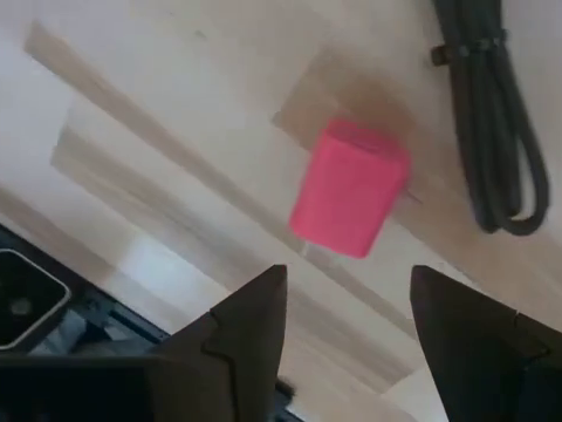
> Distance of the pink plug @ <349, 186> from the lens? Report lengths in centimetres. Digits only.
12.7
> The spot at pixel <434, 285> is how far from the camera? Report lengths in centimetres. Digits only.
8.8
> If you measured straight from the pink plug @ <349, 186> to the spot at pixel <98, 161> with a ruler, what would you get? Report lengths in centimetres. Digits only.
12.4
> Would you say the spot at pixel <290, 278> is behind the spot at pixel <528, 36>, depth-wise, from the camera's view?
yes
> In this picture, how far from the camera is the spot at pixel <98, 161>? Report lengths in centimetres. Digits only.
18.6
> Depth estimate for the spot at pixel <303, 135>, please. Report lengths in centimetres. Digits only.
15.7
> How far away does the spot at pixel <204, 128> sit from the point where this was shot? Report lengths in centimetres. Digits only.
16.6
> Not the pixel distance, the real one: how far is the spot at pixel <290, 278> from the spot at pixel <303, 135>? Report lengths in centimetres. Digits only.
7.3
